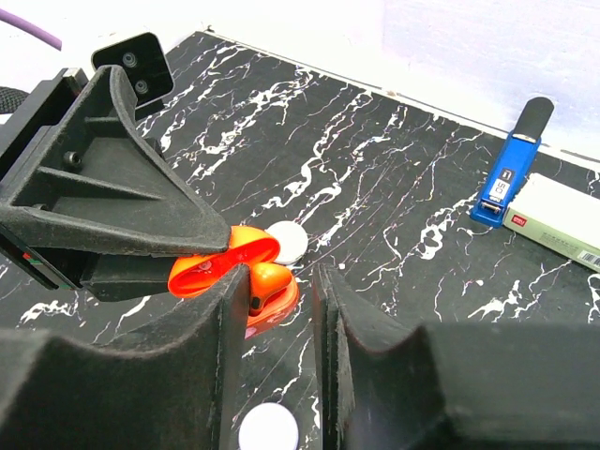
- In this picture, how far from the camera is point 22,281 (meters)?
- 0.437 meters from the camera.
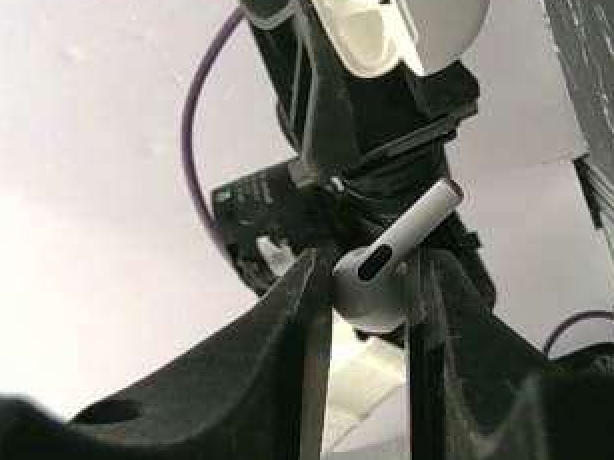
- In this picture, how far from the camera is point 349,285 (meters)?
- 0.140 meters from the camera.
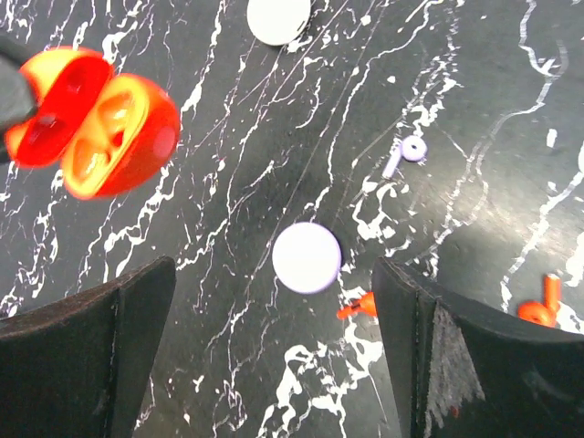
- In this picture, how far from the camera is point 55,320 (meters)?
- 0.077 meters from the camera.
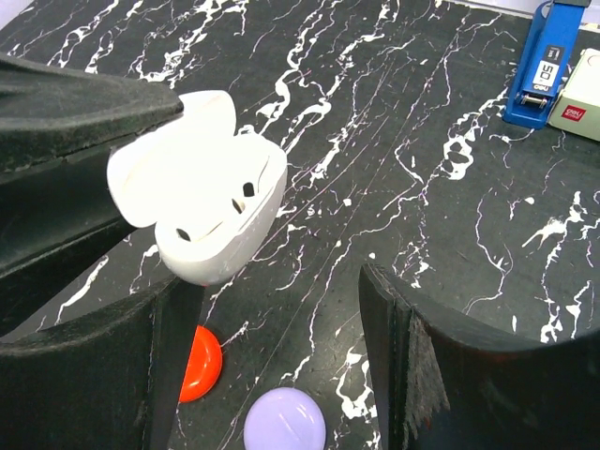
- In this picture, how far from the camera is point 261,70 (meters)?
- 0.369 meters from the camera.
